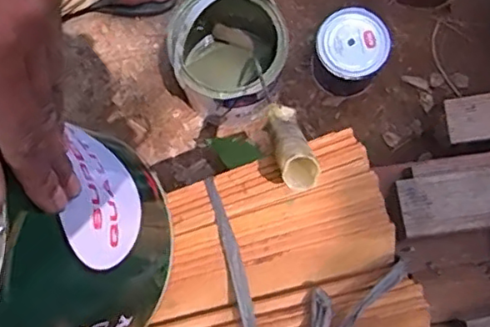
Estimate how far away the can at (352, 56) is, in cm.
96.2
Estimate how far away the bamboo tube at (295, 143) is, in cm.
52.3
